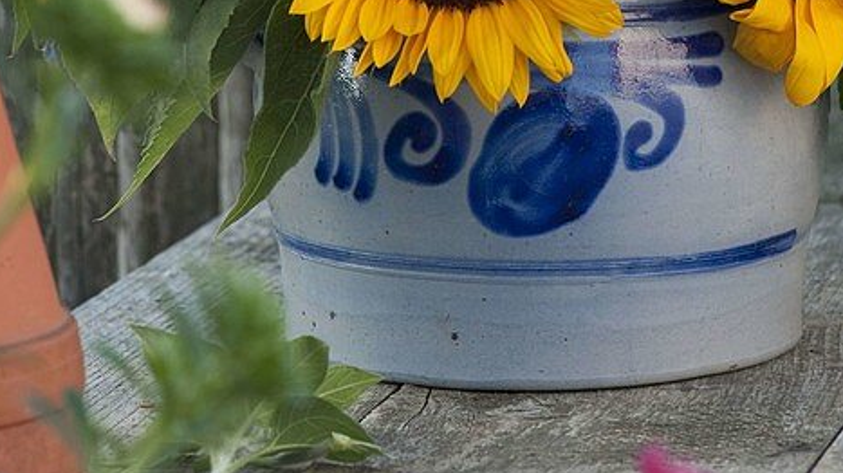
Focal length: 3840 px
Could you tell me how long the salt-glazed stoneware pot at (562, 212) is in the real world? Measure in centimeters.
22.8cm
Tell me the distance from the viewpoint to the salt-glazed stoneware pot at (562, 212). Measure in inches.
62.0in
